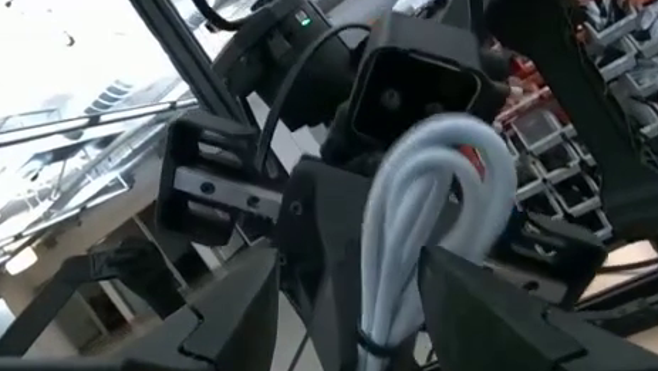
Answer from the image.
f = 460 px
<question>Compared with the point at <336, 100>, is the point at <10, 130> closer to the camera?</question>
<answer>no</answer>
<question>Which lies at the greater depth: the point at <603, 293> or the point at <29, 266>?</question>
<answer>the point at <29, 266></answer>
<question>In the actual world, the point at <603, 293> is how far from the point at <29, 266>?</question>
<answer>5143 millimeters</answer>
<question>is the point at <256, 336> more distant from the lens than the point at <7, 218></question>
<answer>no</answer>
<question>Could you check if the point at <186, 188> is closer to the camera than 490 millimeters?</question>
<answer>yes</answer>
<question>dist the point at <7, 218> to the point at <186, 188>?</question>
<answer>5111 millimeters</answer>
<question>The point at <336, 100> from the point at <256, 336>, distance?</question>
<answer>191 millimeters</answer>
